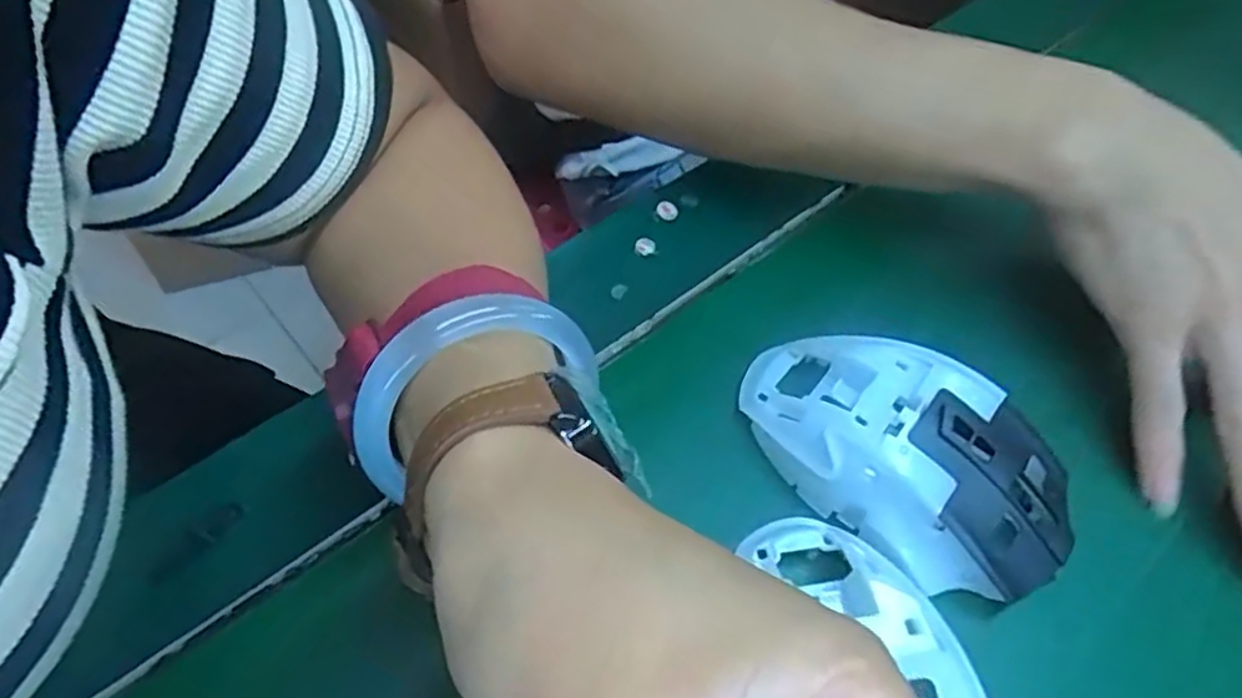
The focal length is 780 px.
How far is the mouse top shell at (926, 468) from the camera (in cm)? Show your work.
Edge pixels: (766, 349), (1061, 567)
Physical span ≈ 12.5 cm
Apparent span = √((1061 - 766)² + (567 - 349)²) = 367 px
Depth = focal length × physical span / apparent span = 780 × 12.5 / 367 = 26.6 cm
